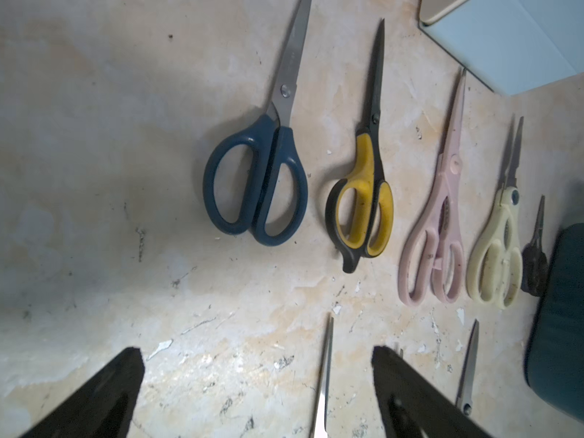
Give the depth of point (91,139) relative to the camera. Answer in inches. Point (91,139) sits about 4.2 inches away.
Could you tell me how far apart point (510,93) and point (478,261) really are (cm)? ~16.0 centimeters
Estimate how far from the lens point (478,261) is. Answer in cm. Depth: 26.8 centimeters.
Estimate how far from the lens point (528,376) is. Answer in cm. Around 33.5 centimeters.
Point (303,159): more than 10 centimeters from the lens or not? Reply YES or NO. YES
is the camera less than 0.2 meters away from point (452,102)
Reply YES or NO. NO
